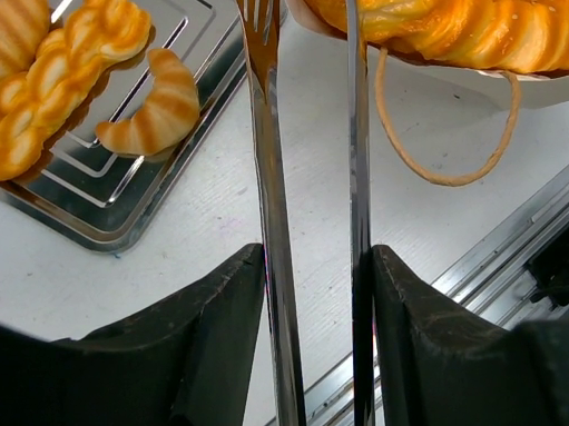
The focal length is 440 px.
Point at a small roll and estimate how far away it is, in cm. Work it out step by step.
Position in the image: (157, 117)
Opposite edges: (127, 155), (186, 66)
Size in pixels = √((186 - 127)² + (155 - 66)²) = 107 px
Physical size ≈ 10.7 cm
Distance from the camera = focal length × physical size / size in pixels = 440 × 10.7 / 107 = 44.0 cm
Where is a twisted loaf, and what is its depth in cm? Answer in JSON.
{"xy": [51, 89], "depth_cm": 41.5}
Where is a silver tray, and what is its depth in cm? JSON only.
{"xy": [150, 0], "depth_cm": 46.4}
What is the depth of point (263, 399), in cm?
45.3
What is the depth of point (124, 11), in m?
0.436
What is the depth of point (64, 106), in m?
0.419
